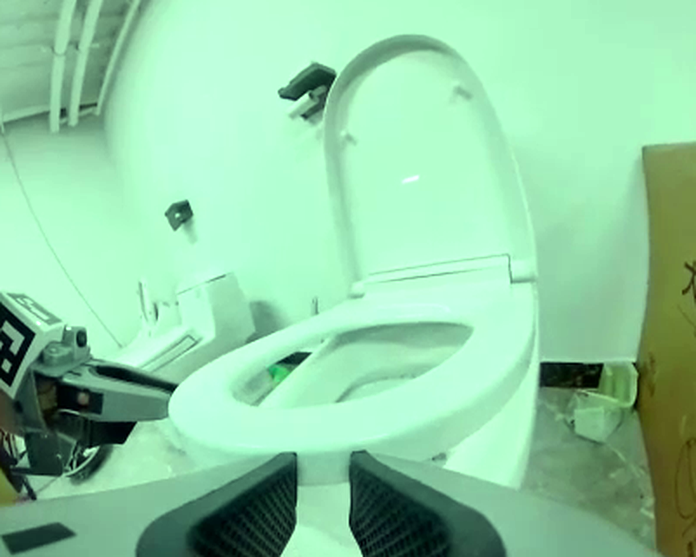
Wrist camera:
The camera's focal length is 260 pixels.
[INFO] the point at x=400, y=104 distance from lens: 521 mm
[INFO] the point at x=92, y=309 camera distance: 1586 mm
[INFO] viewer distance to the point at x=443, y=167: 499 mm
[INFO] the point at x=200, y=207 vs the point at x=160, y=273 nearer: The point at x=200, y=207
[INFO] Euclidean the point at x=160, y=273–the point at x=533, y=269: 2509 mm
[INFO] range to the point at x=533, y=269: 398 mm
